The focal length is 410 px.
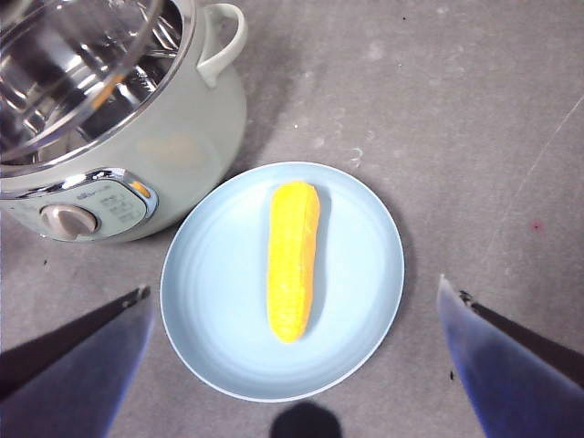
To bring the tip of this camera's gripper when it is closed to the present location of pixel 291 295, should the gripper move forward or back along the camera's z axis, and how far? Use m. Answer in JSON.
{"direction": "forward", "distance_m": 0.167}

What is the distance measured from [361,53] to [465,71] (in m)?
0.112

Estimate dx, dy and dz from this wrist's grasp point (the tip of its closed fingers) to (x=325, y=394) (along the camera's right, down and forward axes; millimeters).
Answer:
(19, 103, 166)

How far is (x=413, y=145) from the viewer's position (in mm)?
381

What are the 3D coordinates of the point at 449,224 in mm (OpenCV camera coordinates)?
(123, 5, 339)

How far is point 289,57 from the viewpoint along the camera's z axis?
0.476 meters

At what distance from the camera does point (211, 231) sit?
37.8cm

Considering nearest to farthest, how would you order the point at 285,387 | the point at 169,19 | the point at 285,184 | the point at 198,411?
the point at 198,411 < the point at 285,387 < the point at 285,184 < the point at 169,19

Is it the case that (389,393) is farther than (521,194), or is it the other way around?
(521,194)

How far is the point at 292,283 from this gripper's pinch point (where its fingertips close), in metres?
0.172

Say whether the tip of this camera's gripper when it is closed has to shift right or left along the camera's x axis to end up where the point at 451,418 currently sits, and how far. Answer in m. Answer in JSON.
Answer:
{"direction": "right", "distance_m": 0.024}

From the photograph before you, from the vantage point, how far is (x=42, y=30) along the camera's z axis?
400mm

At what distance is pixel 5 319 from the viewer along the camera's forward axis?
1.290 feet

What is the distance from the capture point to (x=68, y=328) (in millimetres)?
82

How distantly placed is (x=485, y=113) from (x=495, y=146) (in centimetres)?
3.8

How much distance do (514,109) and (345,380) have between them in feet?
0.916

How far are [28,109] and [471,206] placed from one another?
425 millimetres

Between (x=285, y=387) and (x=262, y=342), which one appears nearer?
(x=285, y=387)

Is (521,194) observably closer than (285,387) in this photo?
No

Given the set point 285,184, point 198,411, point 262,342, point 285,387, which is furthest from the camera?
point 285,184

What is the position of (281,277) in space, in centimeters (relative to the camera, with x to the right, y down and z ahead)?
(-1.3, 4.5, 30.8)

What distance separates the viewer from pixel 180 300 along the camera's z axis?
1.132 feet

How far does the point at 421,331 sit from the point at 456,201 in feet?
0.376

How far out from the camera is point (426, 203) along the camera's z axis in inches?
13.84

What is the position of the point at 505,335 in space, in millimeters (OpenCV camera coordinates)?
(41, 23, 82)

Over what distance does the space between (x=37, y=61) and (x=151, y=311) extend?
0.413 m

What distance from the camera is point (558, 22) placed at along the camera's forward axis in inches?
16.03
